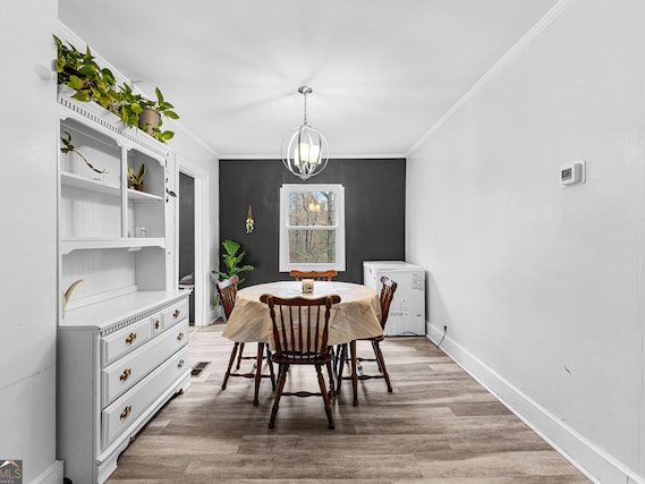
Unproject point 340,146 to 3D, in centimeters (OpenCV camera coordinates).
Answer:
(25, -135, 554)

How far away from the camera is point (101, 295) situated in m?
2.64

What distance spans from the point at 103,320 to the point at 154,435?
885mm

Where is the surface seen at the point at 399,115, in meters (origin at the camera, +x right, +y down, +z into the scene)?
(0.82, -1.35, 4.17)

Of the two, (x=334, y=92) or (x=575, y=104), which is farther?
(x=334, y=92)

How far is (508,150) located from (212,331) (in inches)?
155

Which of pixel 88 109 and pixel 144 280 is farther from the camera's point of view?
pixel 144 280

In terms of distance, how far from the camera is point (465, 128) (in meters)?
3.71

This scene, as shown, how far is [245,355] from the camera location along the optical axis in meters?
4.01

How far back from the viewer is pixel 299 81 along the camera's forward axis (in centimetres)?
322

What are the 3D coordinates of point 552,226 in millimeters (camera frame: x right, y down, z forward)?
(1357, -94, 2336)

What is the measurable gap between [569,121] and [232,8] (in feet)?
6.57

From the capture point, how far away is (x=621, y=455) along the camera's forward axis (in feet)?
6.03

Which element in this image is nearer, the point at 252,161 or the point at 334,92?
the point at 334,92

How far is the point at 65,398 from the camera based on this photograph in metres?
1.88

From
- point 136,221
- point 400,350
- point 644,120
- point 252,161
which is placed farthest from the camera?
point 252,161

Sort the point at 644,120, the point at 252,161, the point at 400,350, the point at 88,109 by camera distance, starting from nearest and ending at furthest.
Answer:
the point at 644,120, the point at 88,109, the point at 400,350, the point at 252,161

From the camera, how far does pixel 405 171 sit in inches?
240

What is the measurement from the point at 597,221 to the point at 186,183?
16.7 feet

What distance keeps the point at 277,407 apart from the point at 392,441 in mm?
741

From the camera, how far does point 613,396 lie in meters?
1.88

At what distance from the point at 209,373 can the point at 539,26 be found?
11.9 feet

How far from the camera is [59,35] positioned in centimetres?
235
